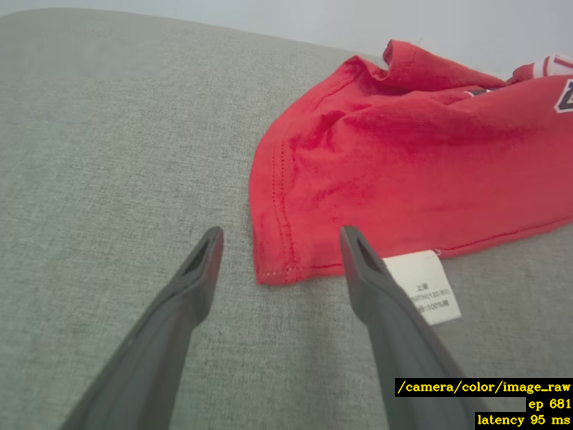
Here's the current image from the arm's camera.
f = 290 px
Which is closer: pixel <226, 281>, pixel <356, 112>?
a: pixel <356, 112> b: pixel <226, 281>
b
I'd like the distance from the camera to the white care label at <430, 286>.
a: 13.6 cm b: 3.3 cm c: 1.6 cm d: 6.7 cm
a
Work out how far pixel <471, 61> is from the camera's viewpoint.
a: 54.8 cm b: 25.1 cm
a
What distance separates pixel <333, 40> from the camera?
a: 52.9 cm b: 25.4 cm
a
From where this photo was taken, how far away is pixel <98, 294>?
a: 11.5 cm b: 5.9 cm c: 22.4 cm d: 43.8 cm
a
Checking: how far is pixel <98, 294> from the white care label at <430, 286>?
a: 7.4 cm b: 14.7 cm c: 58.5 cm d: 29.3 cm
b
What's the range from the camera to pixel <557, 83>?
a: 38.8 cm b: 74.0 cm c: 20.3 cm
c
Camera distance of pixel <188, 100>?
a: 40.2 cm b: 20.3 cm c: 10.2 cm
b
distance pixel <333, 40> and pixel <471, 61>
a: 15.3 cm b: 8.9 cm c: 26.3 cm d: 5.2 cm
c
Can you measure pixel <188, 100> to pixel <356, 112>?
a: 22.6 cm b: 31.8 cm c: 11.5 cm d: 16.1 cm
c
